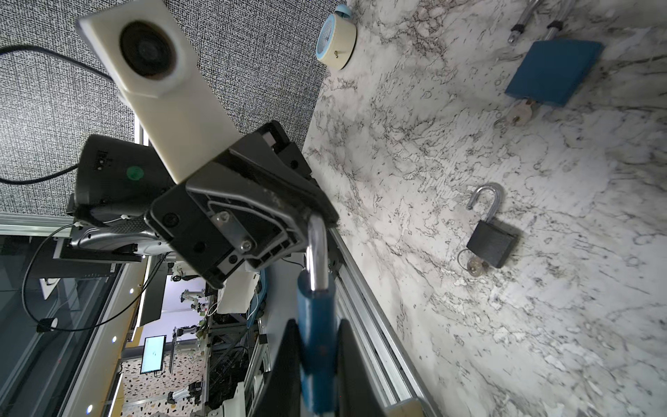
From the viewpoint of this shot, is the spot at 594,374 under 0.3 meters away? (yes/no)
yes
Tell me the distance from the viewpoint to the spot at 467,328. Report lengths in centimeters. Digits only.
22.2
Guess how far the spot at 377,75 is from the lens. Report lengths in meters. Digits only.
0.392
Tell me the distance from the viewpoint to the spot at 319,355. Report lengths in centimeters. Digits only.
7.6
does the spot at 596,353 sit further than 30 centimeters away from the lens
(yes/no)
no
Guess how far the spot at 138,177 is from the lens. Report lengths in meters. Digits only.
0.180
